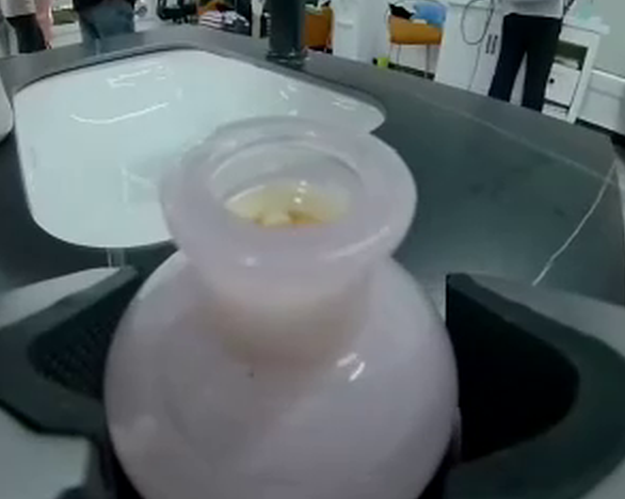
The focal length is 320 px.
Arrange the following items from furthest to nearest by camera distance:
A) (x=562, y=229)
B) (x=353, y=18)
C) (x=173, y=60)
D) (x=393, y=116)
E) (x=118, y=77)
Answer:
(x=353, y=18) > (x=173, y=60) > (x=118, y=77) > (x=393, y=116) > (x=562, y=229)

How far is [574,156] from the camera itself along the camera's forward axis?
0.213 metres

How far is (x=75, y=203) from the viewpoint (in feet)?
0.543

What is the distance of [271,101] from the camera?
0.968ft

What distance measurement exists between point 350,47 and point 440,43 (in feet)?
3.017

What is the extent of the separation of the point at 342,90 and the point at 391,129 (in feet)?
0.343

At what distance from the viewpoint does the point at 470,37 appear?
1638 mm

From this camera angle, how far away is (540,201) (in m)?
0.177

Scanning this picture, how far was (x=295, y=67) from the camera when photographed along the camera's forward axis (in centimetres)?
36.2

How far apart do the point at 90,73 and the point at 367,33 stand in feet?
9.136

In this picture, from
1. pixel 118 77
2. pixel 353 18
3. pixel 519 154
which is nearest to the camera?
pixel 519 154

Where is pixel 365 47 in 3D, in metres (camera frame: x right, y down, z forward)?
(0.529, -1.784, 2.513)

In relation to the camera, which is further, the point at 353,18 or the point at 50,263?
the point at 353,18

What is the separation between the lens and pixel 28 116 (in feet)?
0.797

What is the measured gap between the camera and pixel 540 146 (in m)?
0.223

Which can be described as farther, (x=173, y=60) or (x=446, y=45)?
(x=446, y=45)

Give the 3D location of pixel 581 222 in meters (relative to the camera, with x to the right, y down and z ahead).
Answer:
(0.154, -0.003, 0.163)

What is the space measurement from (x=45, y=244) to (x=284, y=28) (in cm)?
37.2

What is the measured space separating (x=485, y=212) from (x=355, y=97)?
7.46 inches

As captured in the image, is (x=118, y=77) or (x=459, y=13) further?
(x=459, y=13)

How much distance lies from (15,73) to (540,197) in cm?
67.2

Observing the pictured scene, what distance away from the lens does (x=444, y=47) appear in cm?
178.9

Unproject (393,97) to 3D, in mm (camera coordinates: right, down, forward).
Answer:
(84, -146, 290)
